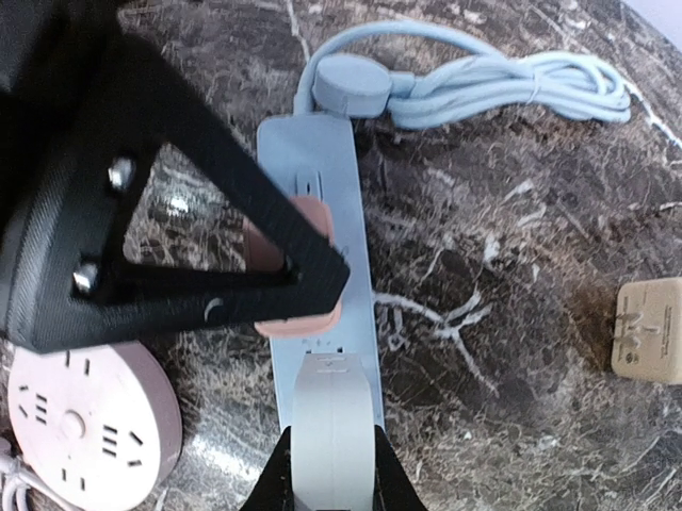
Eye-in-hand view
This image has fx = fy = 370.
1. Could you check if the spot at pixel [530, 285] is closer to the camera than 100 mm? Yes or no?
No.
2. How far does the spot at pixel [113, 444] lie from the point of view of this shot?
134 mm.
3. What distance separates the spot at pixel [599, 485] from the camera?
164 mm.
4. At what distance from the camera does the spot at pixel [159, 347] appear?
170 mm.
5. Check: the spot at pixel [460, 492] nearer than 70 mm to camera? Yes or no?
No.
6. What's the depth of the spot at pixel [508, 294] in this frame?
179 mm.
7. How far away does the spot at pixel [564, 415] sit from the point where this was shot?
170 mm.
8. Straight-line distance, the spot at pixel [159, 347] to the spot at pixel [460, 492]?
180 mm.
